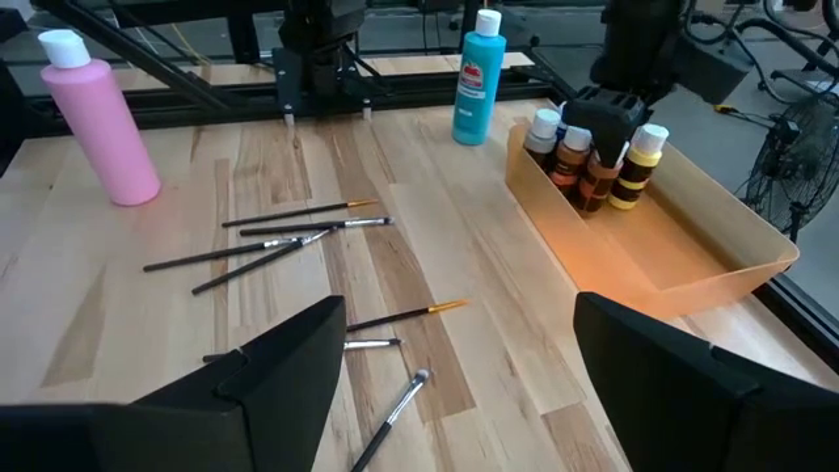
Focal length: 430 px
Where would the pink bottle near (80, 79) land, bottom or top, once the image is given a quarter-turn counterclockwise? bottom
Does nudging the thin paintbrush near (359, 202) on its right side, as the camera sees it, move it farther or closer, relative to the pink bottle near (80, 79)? closer
